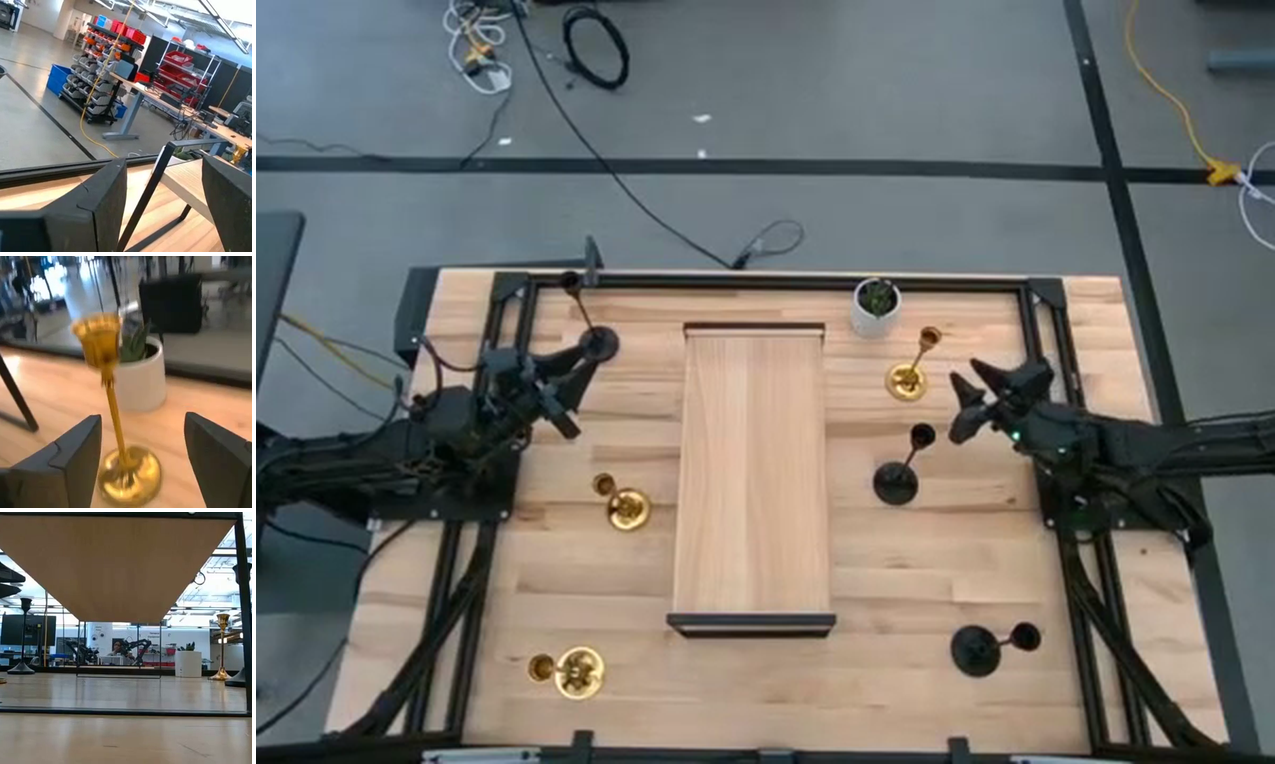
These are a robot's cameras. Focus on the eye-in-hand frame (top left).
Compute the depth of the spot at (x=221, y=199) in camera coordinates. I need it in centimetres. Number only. 8.1
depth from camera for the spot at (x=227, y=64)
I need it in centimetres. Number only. 483.7
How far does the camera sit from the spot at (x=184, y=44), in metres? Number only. 5.246
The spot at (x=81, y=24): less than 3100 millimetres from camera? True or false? False
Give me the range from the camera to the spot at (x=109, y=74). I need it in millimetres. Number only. 2980
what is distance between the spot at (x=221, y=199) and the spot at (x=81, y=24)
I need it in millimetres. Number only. 6170
